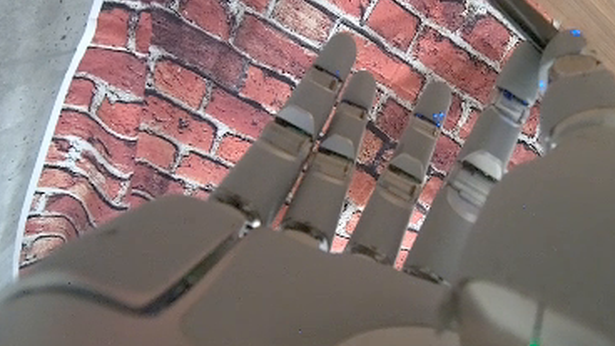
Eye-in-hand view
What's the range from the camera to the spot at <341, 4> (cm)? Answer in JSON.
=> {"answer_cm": 62.6}
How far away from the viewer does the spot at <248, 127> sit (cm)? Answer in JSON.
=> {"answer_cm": 74.2}
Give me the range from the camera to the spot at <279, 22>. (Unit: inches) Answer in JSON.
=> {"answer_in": 25.6}
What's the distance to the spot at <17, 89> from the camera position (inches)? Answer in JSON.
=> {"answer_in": 26.2}
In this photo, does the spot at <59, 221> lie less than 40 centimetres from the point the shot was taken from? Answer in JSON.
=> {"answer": false}
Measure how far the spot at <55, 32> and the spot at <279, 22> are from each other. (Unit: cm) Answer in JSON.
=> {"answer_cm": 33.9}
